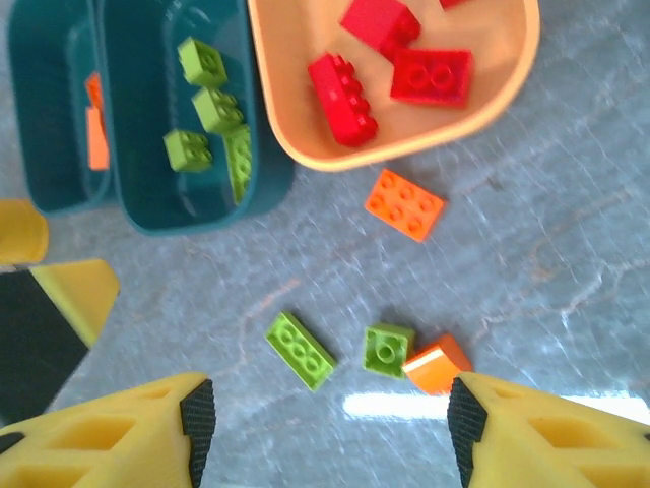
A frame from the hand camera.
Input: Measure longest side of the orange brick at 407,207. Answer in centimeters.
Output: 4.9 cm.
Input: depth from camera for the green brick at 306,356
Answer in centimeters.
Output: 33.5 cm.
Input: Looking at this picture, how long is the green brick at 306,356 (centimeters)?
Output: 6.5 cm.
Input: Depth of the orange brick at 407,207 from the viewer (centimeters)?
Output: 27.2 cm.
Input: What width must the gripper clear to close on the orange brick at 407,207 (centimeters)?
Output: 3.2 cm.
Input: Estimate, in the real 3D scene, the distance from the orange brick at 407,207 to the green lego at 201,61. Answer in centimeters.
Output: 22.4 cm.
